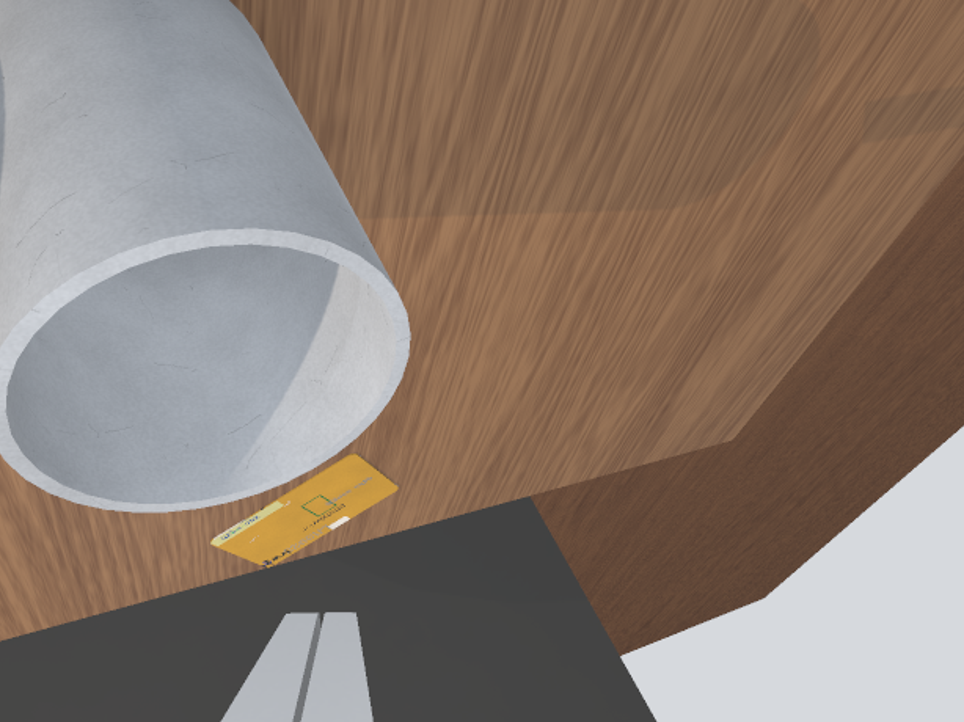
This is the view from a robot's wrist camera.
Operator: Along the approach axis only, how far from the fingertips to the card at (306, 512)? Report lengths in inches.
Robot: Around 8 in to go.
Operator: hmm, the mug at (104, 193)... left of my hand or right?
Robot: The answer is left.
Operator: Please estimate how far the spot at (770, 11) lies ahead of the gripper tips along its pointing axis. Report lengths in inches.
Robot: That'd be 8 in.
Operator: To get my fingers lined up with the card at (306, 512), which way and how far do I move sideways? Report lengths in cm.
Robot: Something like 5 cm left.
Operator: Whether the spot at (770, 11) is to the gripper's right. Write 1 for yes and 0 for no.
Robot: 1
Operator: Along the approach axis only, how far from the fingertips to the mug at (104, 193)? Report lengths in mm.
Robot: Around 35 mm to go.
